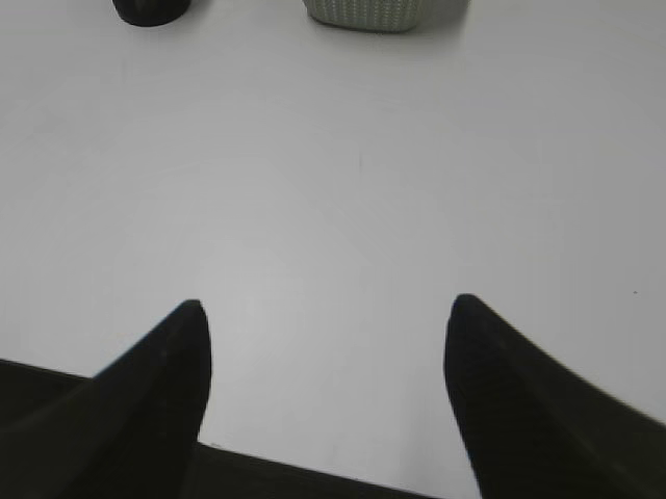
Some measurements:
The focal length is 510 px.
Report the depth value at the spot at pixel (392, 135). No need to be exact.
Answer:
434 millimetres
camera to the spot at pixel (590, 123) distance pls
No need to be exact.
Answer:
436 millimetres
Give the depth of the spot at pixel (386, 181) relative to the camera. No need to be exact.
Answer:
410 millimetres
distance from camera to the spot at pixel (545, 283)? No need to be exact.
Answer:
364 millimetres
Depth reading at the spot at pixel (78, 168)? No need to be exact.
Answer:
424 millimetres
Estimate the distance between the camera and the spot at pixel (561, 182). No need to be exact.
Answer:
407 millimetres
